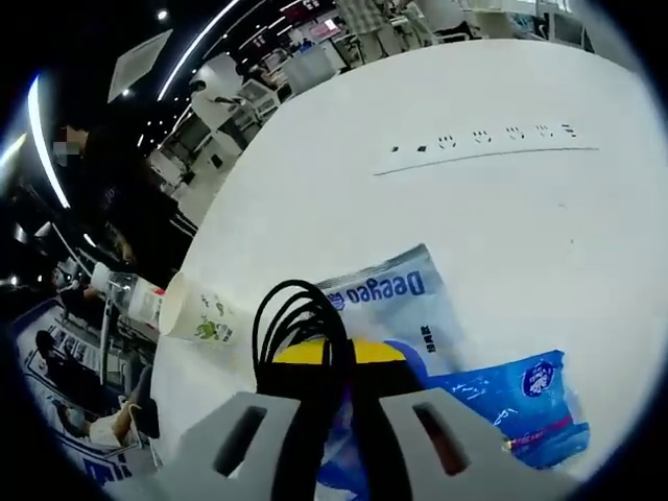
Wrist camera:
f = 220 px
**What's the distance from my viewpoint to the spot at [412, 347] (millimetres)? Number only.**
120

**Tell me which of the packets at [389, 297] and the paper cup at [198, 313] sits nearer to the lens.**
packets

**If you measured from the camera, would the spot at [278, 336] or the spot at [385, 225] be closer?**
spot at [278, 336]

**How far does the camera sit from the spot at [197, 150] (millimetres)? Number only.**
3855

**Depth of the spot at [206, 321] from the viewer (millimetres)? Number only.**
174

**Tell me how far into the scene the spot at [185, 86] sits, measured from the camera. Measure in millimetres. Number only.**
3067

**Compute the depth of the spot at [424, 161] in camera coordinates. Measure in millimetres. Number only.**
203

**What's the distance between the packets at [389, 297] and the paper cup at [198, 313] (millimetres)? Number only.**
168

